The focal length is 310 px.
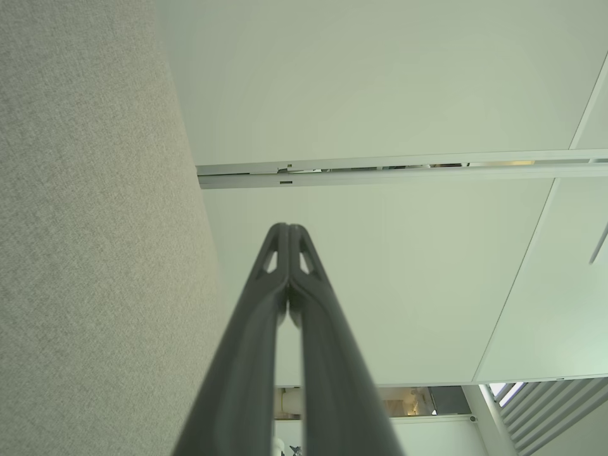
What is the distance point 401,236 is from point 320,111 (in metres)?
0.464

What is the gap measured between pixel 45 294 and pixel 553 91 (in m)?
1.011

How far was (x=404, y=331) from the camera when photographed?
3.982 ft

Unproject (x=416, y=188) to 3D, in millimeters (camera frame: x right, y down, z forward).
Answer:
(315, -112, 890)

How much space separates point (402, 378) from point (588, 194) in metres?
0.951

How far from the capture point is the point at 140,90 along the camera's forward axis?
0.279 meters

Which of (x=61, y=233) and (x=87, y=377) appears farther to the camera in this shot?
(x=87, y=377)

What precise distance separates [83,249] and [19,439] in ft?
0.375

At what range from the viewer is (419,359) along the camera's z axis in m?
1.304

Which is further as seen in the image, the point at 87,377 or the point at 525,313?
the point at 525,313

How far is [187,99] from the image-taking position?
0.716 m

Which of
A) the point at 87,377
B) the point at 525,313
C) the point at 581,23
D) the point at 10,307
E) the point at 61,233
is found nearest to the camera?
the point at 10,307

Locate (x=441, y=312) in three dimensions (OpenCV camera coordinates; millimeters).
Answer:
(496, 306, 1165)

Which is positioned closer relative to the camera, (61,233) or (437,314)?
(61,233)

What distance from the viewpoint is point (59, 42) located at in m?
0.176

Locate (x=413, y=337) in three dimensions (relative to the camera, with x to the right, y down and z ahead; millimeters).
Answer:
(419, 420, 1230)

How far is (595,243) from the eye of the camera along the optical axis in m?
1.009

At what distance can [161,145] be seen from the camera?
0.319 meters

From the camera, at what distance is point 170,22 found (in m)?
0.623

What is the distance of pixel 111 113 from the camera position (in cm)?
23.0

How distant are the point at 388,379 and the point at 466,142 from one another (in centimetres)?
102.5

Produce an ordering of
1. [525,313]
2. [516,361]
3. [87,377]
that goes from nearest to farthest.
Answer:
[87,377] → [525,313] → [516,361]

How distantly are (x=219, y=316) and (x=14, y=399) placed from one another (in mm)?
391
